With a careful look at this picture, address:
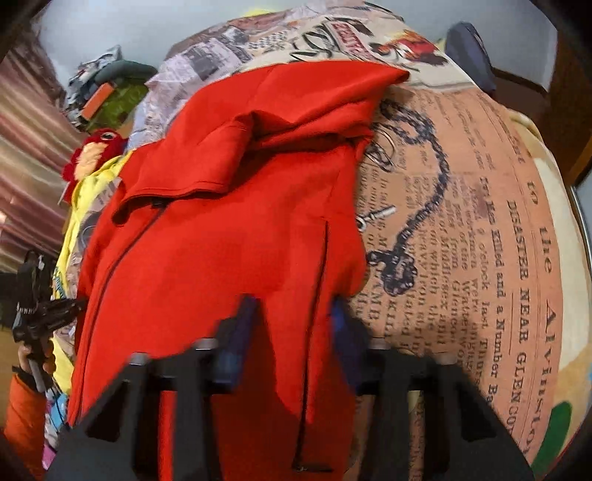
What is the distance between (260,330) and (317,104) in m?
0.183

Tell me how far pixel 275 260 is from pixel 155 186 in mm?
166

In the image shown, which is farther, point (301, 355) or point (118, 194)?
point (118, 194)

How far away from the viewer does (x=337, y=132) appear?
162mm

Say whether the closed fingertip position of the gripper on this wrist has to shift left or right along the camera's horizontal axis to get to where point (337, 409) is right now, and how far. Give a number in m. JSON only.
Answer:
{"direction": "right", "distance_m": 0.023}

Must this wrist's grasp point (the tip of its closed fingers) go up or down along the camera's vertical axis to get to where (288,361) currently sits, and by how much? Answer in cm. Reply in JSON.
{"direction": "down", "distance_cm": 1.9}

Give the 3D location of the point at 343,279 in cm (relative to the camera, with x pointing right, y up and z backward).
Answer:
(3.0, -1.9, -11.9)

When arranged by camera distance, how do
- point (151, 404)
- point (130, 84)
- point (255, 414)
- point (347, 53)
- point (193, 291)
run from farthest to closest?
1. point (130, 84)
2. point (347, 53)
3. point (193, 291)
4. point (255, 414)
5. point (151, 404)

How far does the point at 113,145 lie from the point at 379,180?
0.795 m

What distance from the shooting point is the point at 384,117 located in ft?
0.662

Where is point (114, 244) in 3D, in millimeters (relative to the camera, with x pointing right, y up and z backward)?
(-182, 0, -187)

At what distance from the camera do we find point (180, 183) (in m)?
0.190

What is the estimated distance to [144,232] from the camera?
0.597 ft

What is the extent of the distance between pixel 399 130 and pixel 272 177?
0.140m

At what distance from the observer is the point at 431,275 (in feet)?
0.407

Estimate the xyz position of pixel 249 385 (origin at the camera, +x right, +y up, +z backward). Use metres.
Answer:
(-0.018, -0.065, -0.090)

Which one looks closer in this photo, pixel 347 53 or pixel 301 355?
pixel 301 355

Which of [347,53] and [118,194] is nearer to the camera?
[347,53]

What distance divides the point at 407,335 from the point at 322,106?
0.602 ft

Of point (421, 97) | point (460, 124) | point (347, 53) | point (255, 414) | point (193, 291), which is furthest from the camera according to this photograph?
point (347, 53)

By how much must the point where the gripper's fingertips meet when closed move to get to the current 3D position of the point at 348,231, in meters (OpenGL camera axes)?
(0.035, 0.044, -0.005)

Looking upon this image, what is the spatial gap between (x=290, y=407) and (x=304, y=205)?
0.390 feet

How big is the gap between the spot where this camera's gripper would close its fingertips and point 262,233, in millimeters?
47

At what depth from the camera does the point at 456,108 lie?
6.61 inches

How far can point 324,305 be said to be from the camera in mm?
110

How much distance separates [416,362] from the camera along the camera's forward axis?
6.5cm

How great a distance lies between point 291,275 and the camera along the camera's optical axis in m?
0.120
